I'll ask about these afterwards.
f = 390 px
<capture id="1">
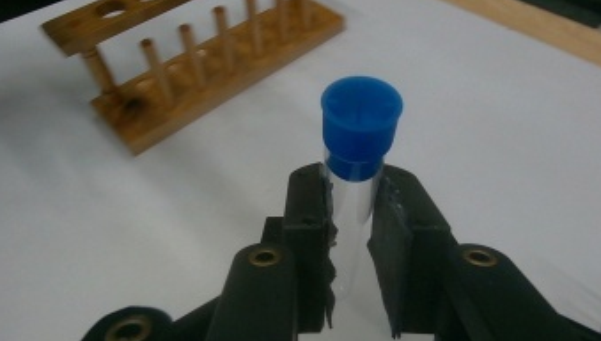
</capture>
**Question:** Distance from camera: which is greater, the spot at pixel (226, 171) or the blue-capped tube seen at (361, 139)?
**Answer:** The spot at pixel (226, 171).

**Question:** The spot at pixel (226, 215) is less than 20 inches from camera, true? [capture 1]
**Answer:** Yes.

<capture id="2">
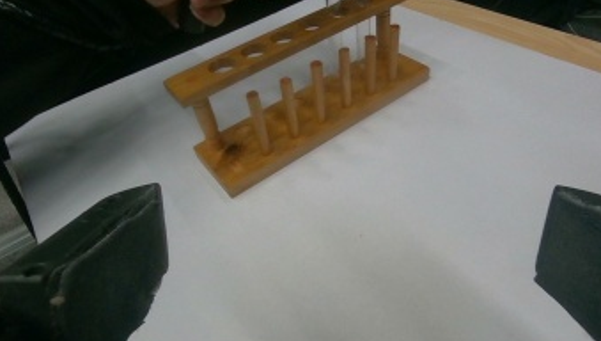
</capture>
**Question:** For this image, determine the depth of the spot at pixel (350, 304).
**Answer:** 9.5 inches.

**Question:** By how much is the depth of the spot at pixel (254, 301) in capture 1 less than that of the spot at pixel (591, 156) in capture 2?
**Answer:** 9.3 inches.

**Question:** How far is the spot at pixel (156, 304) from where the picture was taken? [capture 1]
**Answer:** 9.0 inches.

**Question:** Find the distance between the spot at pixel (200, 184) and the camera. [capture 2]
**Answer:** 13.3 inches.

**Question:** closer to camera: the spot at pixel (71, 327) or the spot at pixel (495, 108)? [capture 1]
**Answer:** The spot at pixel (71, 327).

